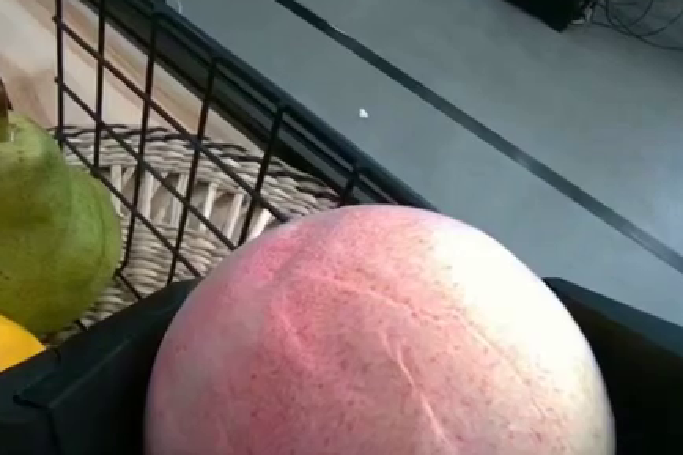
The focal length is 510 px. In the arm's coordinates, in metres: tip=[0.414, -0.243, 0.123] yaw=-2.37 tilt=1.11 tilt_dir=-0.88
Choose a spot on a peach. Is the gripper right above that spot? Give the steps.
Peach: at (375, 369)
Where the gripper would land: (374, 298)
Error right in the picture: about -0.009 m
Error up in the picture: about -0.032 m
Picture right, in the arm's axes = (cos(yaw), sin(yaw)) = (cos(-2.37), sin(-2.37)) = (-0.717, -0.697)
Picture up, in the arm's axes = (-sin(yaw), cos(yaw)) = (0.697, -0.717)
Move = error right * picture right + error up * picture up = -0.009 * (-0.717, -0.697) + (-0.032) * (0.697, -0.717) = (-0.016, 0.029) m
New position = tip + move = (0.414, -0.243) + (-0.016, 0.029) = (0.398, -0.214) m
Length of the move = sqrt((-0.016)^2 + 0.029^2) = 0.033 m
Lined up (within 0.02 m)? 0.033 >= 0.02, so no
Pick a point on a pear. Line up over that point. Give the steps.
Pear: at (5, 244)
Where the gripper would land: (374, 298)
Error right in the picture: about -0.105 m
Error up in the picture: about 0.041 m
Picture right, in the arm's axes = (cos(yaw), sin(yaw)) = (cos(-2.37), sin(-2.37)) = (-0.717, -0.697)
Picture up, in the arm's axes = (-sin(yaw), cos(yaw)) = (0.697, -0.717)
Move = error right * picture right + error up * picture up = -0.105 * (-0.717, -0.697) + 0.041 * (0.697, -0.717) = (0.104, 0.044) m
New position = tip + move = (0.414, -0.243) + (0.104, 0.044) = (0.518, -0.199) m
Length of the move = sqrt(0.104^2 + 0.044^2) = 0.113 m
Lined up to begin with (within 0.02 m)? 0.113 >= 0.02, so no
